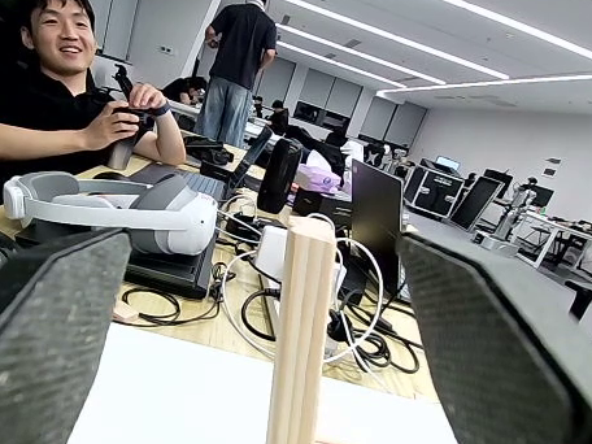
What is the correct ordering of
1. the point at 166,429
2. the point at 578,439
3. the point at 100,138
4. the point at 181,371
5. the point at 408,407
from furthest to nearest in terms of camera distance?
the point at 100,138, the point at 408,407, the point at 181,371, the point at 166,429, the point at 578,439

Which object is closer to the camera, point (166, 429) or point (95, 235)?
point (95, 235)

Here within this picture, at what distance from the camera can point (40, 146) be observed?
2.835ft

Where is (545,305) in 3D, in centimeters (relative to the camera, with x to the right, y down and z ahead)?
(3.8, 1.3, 6.4)

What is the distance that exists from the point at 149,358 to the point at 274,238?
10.88 inches

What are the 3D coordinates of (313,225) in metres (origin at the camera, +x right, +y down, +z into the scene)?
(0.008, 0.001, 0.176)

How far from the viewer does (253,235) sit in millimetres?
833

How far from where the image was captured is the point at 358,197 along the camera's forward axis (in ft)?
3.397

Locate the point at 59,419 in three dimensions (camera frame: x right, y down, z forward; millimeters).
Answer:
(-42, 35, 66)

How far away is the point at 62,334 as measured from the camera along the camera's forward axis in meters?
0.066

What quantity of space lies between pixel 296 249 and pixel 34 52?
45.21 inches

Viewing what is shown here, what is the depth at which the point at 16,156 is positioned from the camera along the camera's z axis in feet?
2.811

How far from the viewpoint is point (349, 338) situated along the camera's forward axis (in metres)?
0.499

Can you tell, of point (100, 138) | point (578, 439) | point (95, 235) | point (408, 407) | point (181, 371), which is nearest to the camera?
point (578, 439)

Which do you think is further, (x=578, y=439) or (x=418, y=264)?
(x=418, y=264)

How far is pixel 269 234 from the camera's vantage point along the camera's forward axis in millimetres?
608

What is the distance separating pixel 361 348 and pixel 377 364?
0.101 ft

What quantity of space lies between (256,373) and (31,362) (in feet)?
1.268

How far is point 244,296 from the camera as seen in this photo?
0.591m

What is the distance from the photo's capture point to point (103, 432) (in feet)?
0.940

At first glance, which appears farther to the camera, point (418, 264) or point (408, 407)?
point (408, 407)

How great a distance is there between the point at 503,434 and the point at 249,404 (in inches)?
13.77

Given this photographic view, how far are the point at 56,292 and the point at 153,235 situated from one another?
0.480 metres
